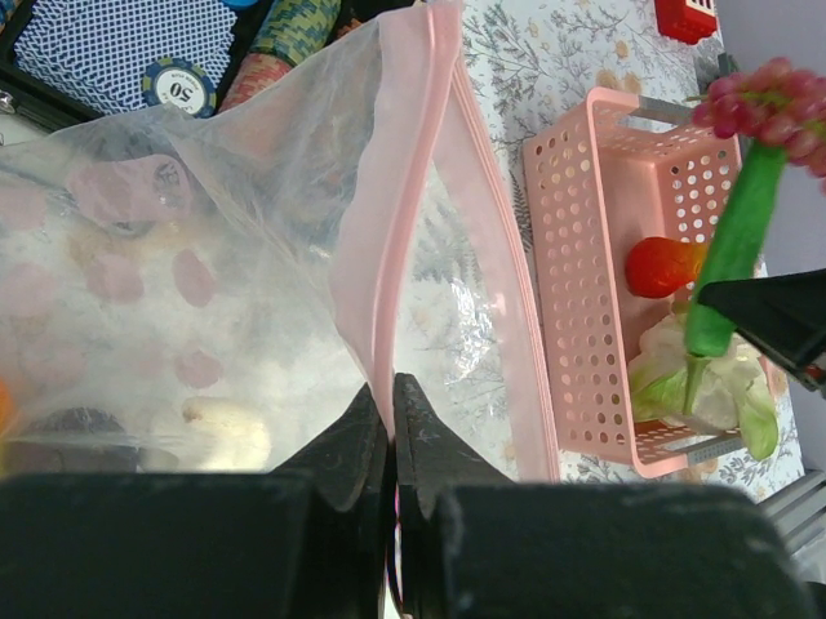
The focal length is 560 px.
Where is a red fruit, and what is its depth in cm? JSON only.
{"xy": [665, 261], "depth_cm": 49.6}
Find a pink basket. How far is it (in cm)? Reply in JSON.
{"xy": [627, 183], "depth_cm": 55.8}
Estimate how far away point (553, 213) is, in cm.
45.3
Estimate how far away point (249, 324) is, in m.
0.350
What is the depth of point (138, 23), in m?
0.307
